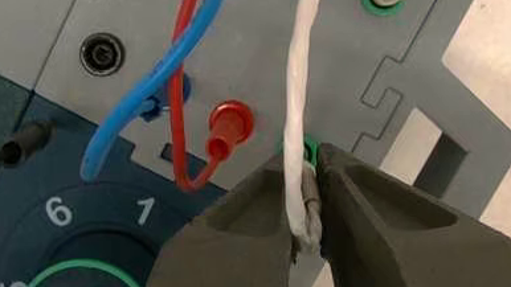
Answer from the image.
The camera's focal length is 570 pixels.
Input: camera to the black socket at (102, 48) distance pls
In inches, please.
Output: approx. 6.9 in
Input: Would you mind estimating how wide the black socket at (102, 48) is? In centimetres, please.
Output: approx. 1.4 cm
